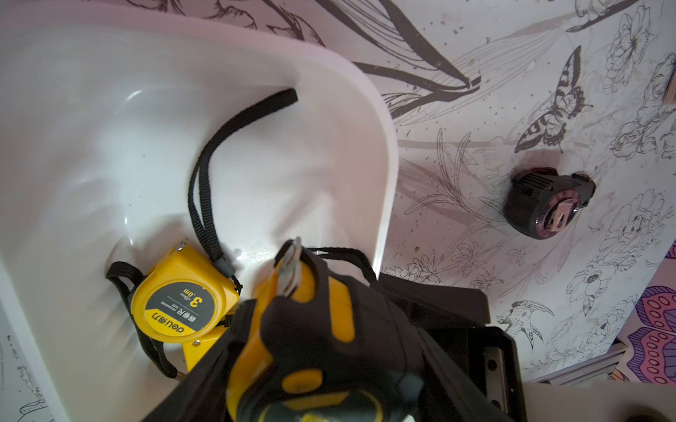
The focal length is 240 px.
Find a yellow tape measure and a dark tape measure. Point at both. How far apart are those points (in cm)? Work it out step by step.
Yellow tape measure: at (184, 298), depth ≈ 15.3 cm
Dark tape measure: at (548, 198), depth ≈ 20.9 cm
Gap in the image plane ≈ 29.3 cm
Depth gap = 20.9 - 15.3 = 5.6 cm
Straight-line distance = √(gap in the image plane² + depth gap²) = √(29.3² + 5.6²) = 29.8 cm
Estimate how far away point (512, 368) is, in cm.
13.6
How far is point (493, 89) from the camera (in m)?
0.190
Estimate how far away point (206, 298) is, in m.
0.157
